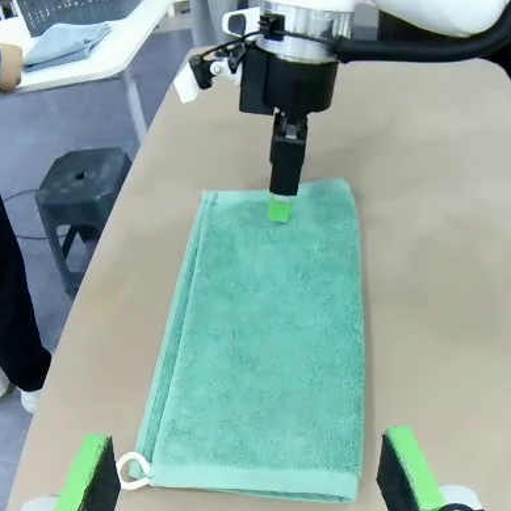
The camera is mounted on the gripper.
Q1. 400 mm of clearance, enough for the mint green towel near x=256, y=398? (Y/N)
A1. Y

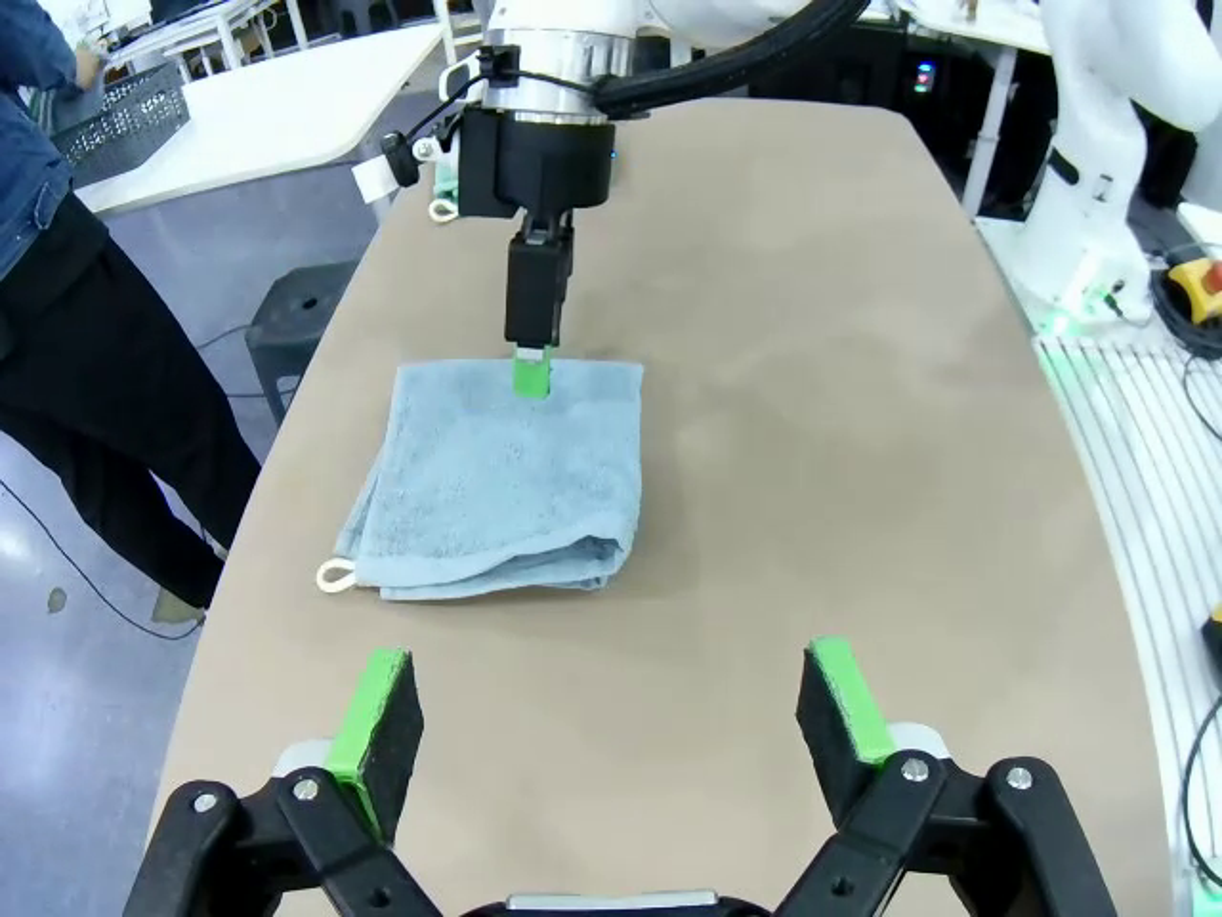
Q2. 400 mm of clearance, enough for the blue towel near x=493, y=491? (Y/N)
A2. Y

